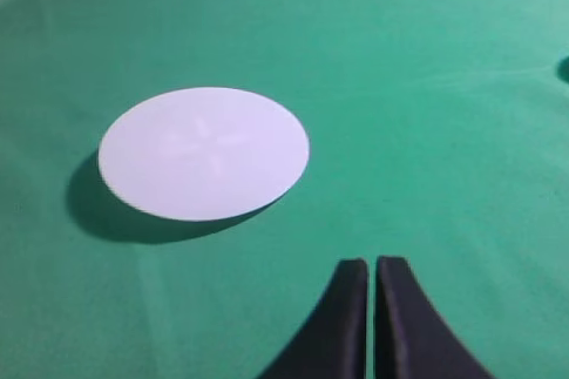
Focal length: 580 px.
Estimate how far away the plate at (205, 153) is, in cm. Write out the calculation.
Physical span ~ 11.9 cm
Edges: (99, 154), (309, 154)
Span in the image = 309 - 99 = 210 px
Depth = focal length * physical span / span in the image = 580 * 11.9 / 210 = 32.9 cm
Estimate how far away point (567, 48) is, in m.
0.43
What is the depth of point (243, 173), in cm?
32.7
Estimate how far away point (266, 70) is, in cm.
41.7
